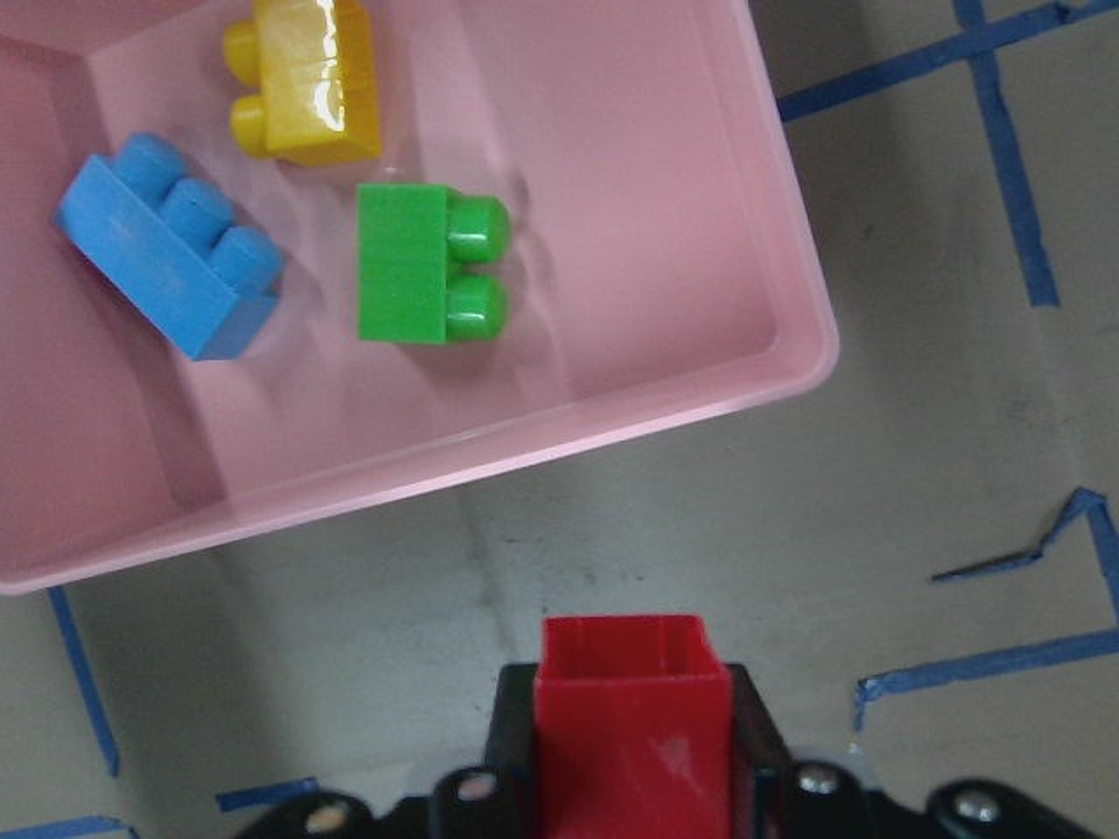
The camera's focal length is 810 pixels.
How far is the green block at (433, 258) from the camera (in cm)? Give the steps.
Physical span ≈ 6.3 cm
Edges: (433, 186), (433, 343)
Span in the image = 343 - 186 = 157 px
Depth = focal length · physical span / span in the image = 810 · 6.3 / 157 = 32.5 cm
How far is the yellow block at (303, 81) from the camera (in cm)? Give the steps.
Physical span ≈ 5.6 cm
Edges: (247, 85), (374, 77)
Span in the image = √((374 - 247)² + (85 - 77)²) = 127 px
Depth = focal length · physical span / span in the image = 810 · 5.6 / 127 = 35.7 cm
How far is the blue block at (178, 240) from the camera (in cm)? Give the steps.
Physical span ≈ 6.0 cm
Edges: (126, 295), (222, 196)
Span in the image = √((222 - 126)² + (295 - 196)²) = 138 px
Depth = focal length · physical span / span in the image = 810 · 6.0 / 138 = 35.2 cm
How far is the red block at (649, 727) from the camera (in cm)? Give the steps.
Physical span ≈ 3.1 cm
Edges: (535, 727), (729, 727)
Span in the image = 729 - 535 = 194 px
Depth = focal length · physical span / span in the image = 810 · 3.1 / 194 = 12.9 cm
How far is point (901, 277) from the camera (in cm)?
32.2
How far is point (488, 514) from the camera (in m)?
0.37
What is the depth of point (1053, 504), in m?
0.32
